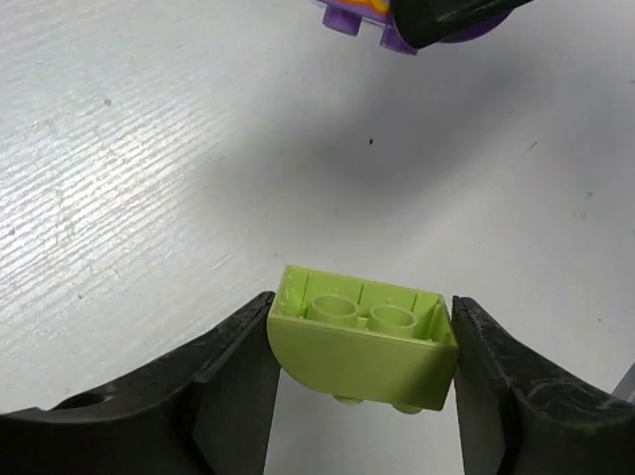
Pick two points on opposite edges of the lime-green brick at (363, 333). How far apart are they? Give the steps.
Actual span ≈ 3.2 cm
Edges: (350, 402), (373, 281)
Apparent span = √((373 - 350)² + (402 - 281)²) = 123 px
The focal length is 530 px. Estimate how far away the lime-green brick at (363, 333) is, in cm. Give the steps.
Distance = focal length × actual span / apparent span = 530 × 3.2 / 123 = 13.8 cm
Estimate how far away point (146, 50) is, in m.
0.232
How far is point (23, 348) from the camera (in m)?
0.199
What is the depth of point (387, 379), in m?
0.129
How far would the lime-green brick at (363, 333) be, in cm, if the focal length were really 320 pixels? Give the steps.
Distance = focal length × actual span / apparent span = 320 × 3.2 / 123 = 8.3 cm
